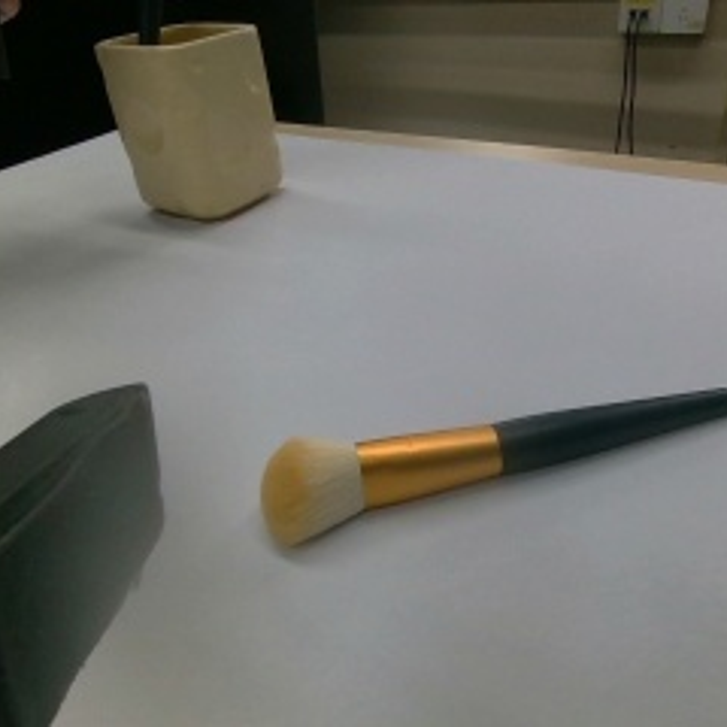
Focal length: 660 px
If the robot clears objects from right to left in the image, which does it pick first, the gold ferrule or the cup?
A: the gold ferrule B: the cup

A

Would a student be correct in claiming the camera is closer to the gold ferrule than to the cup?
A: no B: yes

B

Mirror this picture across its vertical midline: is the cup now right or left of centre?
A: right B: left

A

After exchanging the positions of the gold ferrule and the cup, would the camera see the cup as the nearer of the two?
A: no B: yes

B

